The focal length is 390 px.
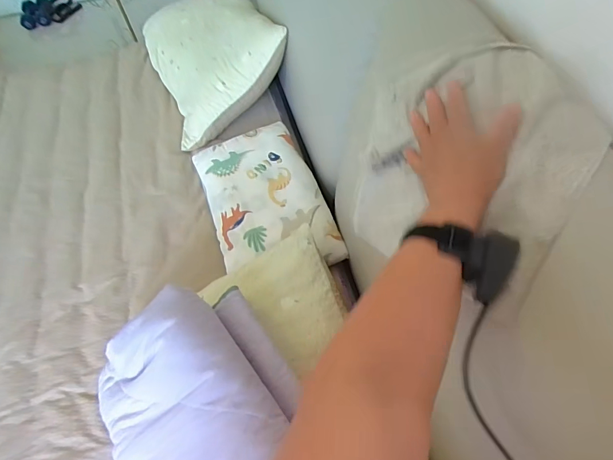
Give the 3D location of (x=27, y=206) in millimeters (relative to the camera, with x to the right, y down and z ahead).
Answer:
(-716, -61, 992)

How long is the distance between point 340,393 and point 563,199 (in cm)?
28.0

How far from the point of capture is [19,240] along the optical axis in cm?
91.9

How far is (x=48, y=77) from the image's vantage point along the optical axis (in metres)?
1.343

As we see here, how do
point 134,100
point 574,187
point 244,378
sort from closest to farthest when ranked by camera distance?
point 574,187 < point 244,378 < point 134,100

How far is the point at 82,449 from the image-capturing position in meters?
0.718

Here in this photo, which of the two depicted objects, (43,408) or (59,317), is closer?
(43,408)

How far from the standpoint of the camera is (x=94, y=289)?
88.3 cm

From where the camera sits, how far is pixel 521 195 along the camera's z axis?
1.260 ft

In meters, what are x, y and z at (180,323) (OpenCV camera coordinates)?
(-0.174, 0.129, 0.534)

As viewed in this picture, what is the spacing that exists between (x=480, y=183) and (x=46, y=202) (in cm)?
107.0

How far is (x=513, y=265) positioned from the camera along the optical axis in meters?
0.384

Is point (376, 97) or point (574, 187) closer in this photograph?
point (574, 187)

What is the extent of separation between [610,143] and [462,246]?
0.608 feet

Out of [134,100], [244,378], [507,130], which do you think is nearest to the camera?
[507,130]

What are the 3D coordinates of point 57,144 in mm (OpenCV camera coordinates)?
(-732, -252, 1139)

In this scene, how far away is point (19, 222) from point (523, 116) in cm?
109.4

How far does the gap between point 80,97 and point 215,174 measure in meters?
0.665

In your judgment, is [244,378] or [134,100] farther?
[134,100]

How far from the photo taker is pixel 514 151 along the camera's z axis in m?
0.401

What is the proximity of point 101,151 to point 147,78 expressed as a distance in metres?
0.338

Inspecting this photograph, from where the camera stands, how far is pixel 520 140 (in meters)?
0.403

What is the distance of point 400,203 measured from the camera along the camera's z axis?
54.3 centimetres
